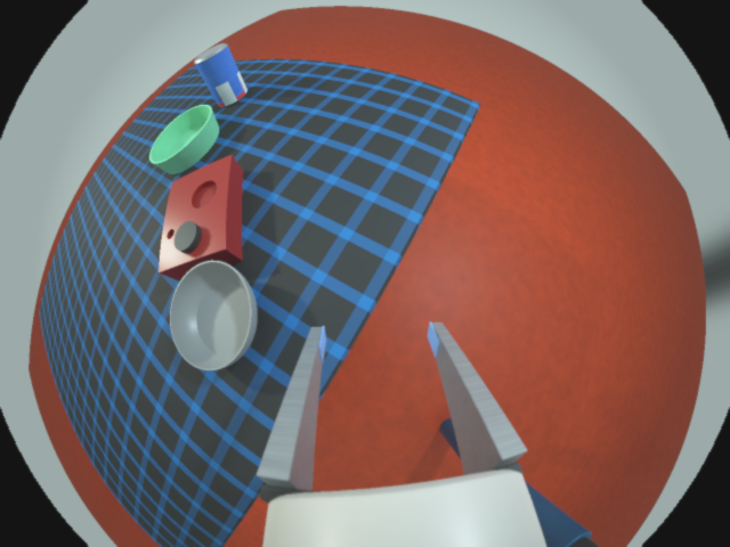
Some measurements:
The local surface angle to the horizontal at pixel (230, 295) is 0°.
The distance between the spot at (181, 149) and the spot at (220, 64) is 0.17 meters.
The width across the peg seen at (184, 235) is 0.03 meters.
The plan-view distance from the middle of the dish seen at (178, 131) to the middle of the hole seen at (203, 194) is 0.19 meters.
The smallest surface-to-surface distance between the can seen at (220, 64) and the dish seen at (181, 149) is 0.04 meters.
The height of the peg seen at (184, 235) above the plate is 0.01 meters.
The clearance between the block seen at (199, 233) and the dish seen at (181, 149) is 0.06 meters.
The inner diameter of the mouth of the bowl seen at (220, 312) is 0.10 meters.
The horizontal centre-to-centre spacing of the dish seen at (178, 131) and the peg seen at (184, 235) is 0.24 meters.
